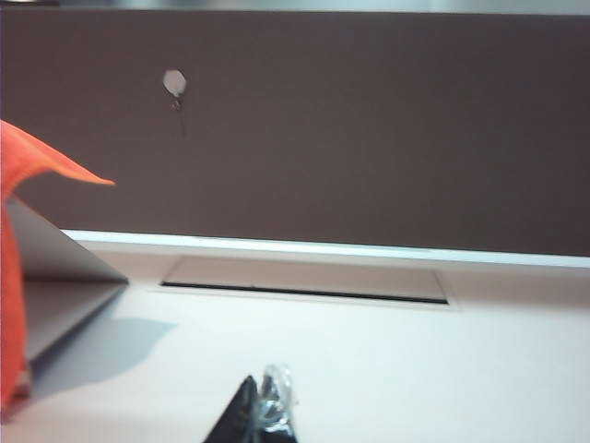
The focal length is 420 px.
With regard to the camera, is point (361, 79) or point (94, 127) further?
point (94, 127)

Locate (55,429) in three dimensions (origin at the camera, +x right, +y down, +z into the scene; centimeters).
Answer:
(-19.0, 16.2, 32.4)

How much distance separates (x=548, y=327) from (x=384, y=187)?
26.5cm

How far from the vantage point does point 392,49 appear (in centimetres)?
54.4

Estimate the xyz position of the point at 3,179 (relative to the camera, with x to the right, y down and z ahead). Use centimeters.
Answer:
(-20.4, -2.8, 28.8)

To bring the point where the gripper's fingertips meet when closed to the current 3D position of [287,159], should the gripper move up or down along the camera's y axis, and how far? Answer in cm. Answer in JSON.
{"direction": "up", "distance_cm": 12.5}

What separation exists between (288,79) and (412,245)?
30.3 cm

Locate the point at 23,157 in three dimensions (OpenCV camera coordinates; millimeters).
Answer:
(-193, -44, 293)

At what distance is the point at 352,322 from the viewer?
48.0cm

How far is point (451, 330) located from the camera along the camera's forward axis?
46.8 centimetres

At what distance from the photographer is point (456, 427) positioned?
0.337 m

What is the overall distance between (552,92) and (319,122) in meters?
0.304

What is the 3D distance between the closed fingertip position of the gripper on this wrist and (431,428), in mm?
295

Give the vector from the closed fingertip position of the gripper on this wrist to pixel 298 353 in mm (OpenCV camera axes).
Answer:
(7, 97, 326)

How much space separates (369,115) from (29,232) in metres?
0.420

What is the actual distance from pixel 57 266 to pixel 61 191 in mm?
218

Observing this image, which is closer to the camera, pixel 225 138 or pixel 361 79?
pixel 361 79

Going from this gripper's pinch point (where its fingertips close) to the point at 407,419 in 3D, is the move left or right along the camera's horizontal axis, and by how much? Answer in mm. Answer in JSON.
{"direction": "right", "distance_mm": 97}

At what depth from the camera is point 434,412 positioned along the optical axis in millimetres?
353

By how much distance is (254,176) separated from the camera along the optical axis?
61.8cm

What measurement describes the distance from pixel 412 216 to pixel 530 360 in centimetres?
25.3

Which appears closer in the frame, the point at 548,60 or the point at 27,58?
the point at 548,60

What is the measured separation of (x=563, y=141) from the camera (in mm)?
564

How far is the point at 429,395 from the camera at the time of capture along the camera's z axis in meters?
0.371

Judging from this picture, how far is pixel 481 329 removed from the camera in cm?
47.3
